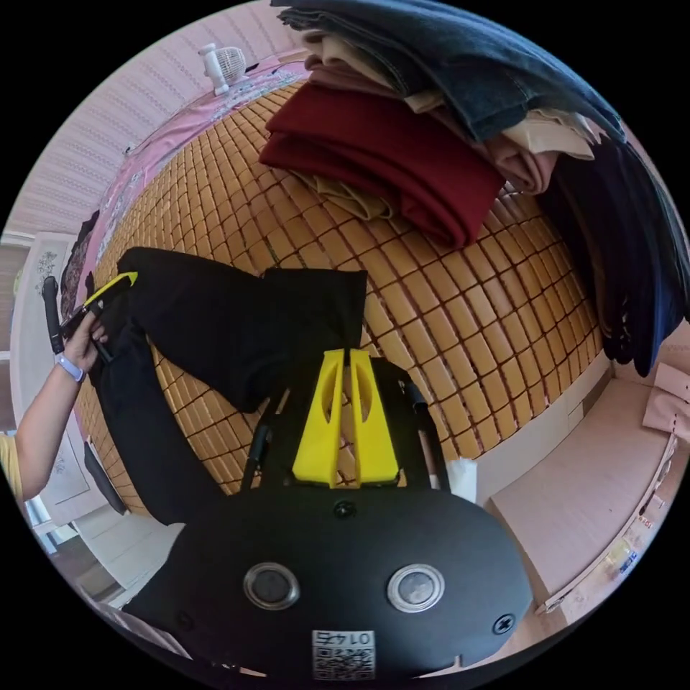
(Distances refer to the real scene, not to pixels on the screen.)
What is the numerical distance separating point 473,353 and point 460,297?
7.9 cm

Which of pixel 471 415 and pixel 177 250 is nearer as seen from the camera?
pixel 471 415

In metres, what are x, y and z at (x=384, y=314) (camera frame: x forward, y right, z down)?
(0.265, 0.054, -0.048)

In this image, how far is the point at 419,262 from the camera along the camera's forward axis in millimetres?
255

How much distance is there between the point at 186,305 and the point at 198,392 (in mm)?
171

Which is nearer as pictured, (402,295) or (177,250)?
(402,295)

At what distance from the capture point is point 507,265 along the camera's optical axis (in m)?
0.233

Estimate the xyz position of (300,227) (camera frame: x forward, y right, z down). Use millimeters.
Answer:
(282, -70, -194)

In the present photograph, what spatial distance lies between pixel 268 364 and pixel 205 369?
0.447ft

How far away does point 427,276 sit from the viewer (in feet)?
0.835

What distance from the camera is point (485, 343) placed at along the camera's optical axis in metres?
0.242

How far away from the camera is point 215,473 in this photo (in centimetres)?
31.8

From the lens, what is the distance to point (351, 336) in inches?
10.50

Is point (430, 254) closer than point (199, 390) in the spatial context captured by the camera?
Yes

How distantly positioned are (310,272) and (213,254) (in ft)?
0.701

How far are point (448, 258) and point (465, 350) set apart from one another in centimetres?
13.2

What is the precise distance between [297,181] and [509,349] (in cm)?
44.5

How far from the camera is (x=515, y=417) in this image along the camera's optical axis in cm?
23.3

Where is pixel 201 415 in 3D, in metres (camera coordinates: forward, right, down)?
(0.318, -0.274, 0.124)

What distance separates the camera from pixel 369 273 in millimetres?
266

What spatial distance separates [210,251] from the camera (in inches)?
12.31
